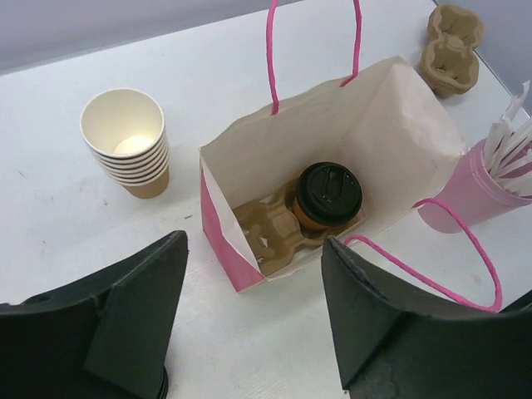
Does the cup come in narrower than 2.1 inches? No.
In the image, should the cup move up or down to reach the cream-and-pink paper bag at (x=377, y=122)? Up.
